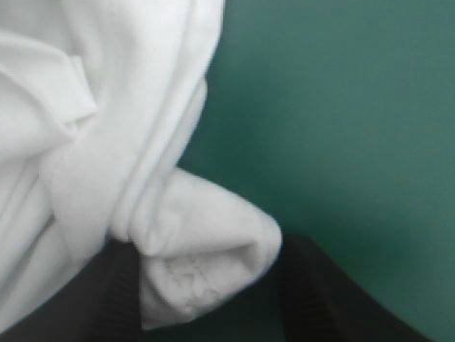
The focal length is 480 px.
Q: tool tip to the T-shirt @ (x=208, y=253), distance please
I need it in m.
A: 0.007
